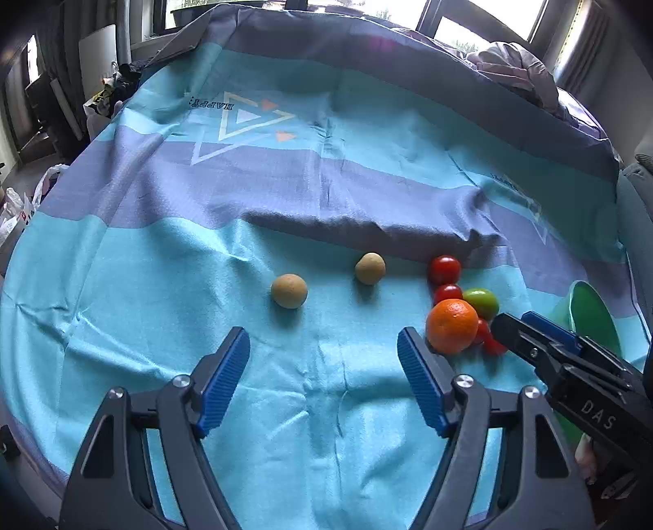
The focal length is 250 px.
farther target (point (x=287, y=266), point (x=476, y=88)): point (x=476, y=88)
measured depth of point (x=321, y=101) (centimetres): 36
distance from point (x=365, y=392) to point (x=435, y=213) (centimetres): 21
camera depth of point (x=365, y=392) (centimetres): 16
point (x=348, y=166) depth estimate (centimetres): 30
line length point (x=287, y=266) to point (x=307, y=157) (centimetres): 16
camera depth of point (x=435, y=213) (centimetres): 27
